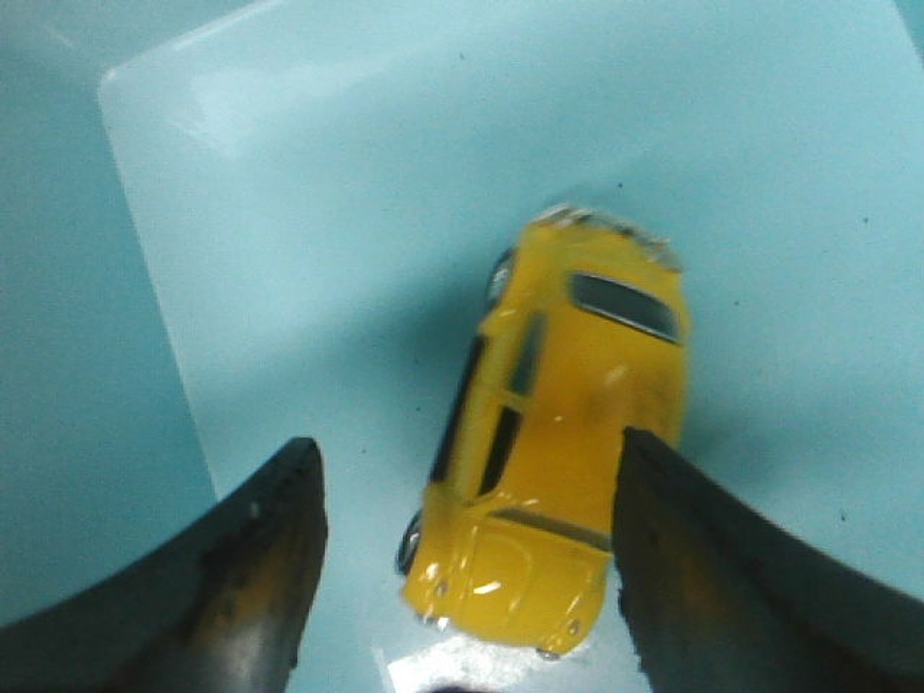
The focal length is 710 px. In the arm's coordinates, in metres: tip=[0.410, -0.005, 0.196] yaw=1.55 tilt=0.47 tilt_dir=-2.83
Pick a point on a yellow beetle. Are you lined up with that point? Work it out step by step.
Yellow beetle: pixel (579, 352)
Spot straight below the gripper: (482, 489)
Error right in the image: about 0.019 m
Error up in the image: about 0.028 m
Image right, in the arm's axes = (cos(yaw), sin(yaw)) = (cos(1.55), sin(1.55)) = (0.021, 1.000)
Image up, in the arm's axes = (-sin(yaw), cos(yaw)) = (-1.000, 0.021)
Move = error right * image right + error up * image up = 0.019 * (0.021, 1.000) + 0.028 * (-1.000, 0.021) = (-0.028, 0.020) m
Goal = tip + move = (0.410, -0.005) + (-0.028, 0.020) = (0.382, 0.015) m
Distance to move = sqrt((-0.028)^2 + 0.020^2) = 0.034 m
Lined up (within 0.02 m)? 0.034 >= 0.02, so no
